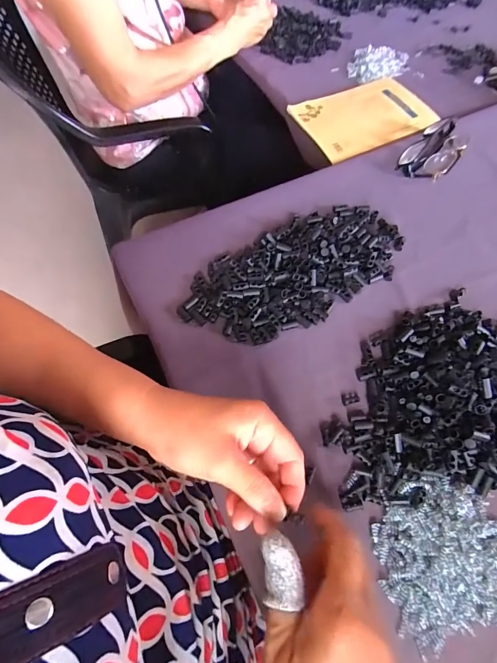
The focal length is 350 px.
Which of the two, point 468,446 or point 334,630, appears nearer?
point 334,630

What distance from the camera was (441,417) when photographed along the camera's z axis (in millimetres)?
319

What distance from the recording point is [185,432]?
0.755 ft

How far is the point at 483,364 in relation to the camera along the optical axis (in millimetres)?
325

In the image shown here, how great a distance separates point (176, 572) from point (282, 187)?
43.9cm

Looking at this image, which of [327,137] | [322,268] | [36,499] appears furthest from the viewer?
[327,137]

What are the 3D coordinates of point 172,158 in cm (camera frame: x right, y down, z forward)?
(-15.3, -34.8, 69.8)

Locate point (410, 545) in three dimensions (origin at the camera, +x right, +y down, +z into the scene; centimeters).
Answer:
(13.3, 17.6, 28.5)

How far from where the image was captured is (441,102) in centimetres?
64.2

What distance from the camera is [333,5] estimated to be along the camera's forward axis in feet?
2.48

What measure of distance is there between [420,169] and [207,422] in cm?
47.1

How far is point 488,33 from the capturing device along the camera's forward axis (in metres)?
0.75

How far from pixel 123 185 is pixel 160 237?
422 millimetres

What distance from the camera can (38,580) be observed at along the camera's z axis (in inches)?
6.06

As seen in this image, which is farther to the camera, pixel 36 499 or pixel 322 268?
pixel 322 268

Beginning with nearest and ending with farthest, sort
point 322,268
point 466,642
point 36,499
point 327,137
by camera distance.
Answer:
point 36,499 < point 466,642 < point 322,268 < point 327,137

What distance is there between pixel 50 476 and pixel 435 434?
11.99 inches

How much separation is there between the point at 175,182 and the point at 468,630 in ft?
2.63

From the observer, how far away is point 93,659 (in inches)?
6.08

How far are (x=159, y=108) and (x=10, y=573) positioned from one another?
70.5 centimetres

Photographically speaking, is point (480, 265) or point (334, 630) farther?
point (480, 265)

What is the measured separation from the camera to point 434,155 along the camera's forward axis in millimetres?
495

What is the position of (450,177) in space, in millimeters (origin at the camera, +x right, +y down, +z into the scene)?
(287, -219, 492)
